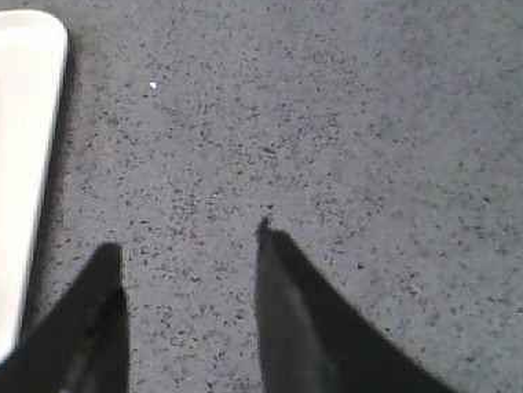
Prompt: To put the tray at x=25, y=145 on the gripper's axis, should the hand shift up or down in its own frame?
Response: down

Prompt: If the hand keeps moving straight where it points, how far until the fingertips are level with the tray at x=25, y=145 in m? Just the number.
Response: 0.227

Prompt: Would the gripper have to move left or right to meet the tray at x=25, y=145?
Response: left

